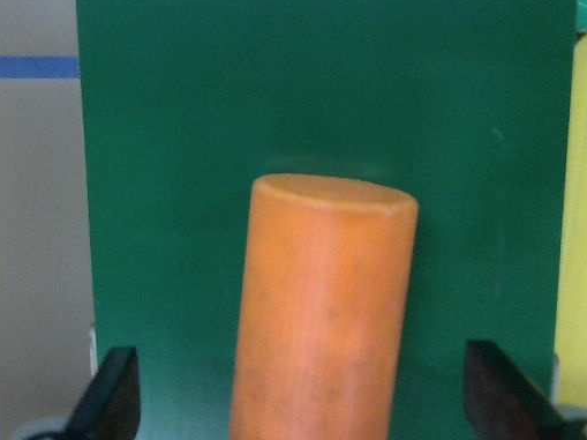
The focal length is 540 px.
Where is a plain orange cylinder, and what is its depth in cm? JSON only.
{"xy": [329, 246], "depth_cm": 13.5}
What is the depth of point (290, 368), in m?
0.141
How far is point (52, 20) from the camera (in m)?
0.241
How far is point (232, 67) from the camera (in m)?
0.165
